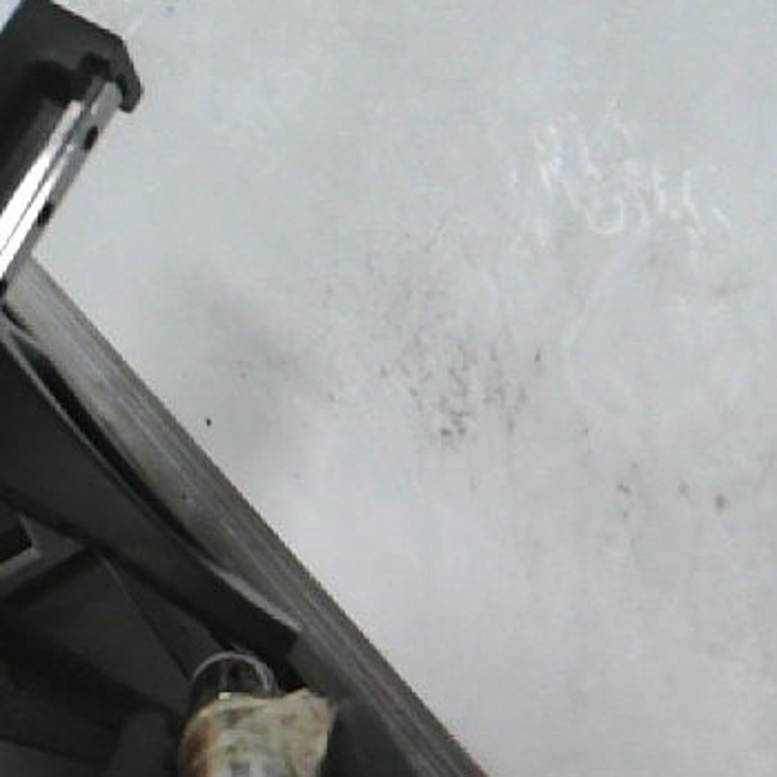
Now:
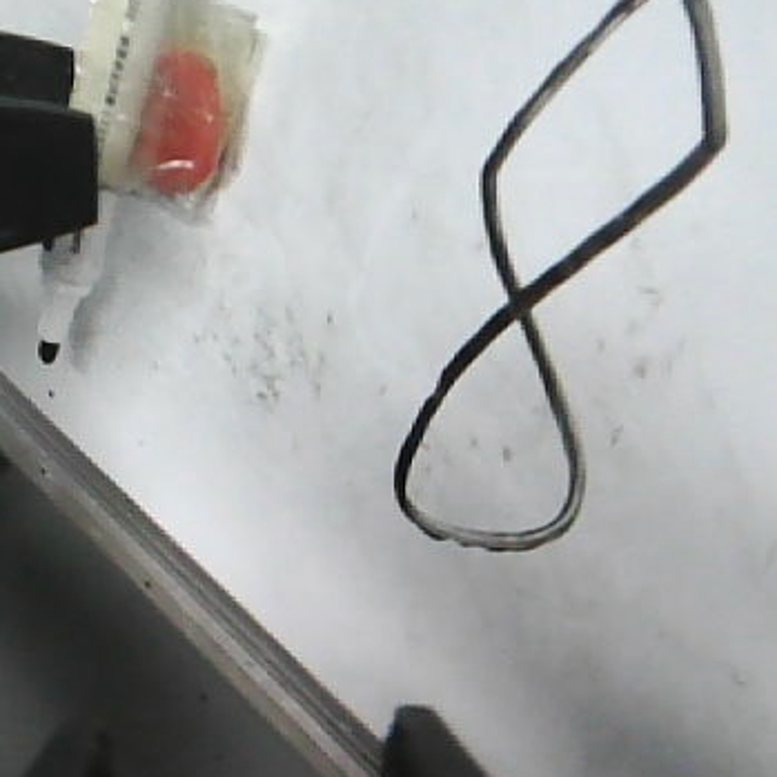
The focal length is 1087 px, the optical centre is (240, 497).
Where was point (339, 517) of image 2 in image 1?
[511, 561]
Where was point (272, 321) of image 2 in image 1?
[473, 358]
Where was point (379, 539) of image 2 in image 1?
[554, 587]
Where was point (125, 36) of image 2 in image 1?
moved
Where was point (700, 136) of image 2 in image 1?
out of view
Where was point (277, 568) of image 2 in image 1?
[428, 613]
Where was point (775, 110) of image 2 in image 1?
out of view
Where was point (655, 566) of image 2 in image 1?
out of view
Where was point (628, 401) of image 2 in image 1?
out of view
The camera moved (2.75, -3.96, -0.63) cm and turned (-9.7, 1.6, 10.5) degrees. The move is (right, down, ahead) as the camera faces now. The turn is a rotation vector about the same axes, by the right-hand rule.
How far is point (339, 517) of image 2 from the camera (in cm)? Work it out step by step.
Same point in image 1: (511, 561)
Lens distortion: small
Corrected for the turn = (511, 561) rotated by (9.7, -1.6, -10.5) degrees = (471, 330)
Disparity in y = 330 − 517 = -187 px
Pixels from centre = 330 − 497 = -167 px
Depth = (focal length × move down − pixels from centre × move ahead) ÷ disparity = (1087 × (-3.96) − (-167) × (-0.63)) ÷ (-187) = (-4304.52 − 105.21) ÷ (-187) = -4409.73 ÷ (-187) = 23.6 cm
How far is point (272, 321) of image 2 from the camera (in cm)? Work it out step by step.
Same point in image 1: (473, 358)
Lens distortion: small
Corrected for the turn = (473, 358) rotated by (9.7, -1.6, -10.5) degrees = (403, 128)
Disparity in y = 128 − 321 = -193 px
Pixels from centre = 128 − 497 = -369 px
Depth = (focal length × move down − pixels from centre × move ahead) ÷ disparity = (1087 × (-3.96) − (-369) × (-0.63)) ÷ (-193) = (-4304.52 − 232.47) ÷ (-193) = -4536.99 ÷ (-193) = 23.5 cm
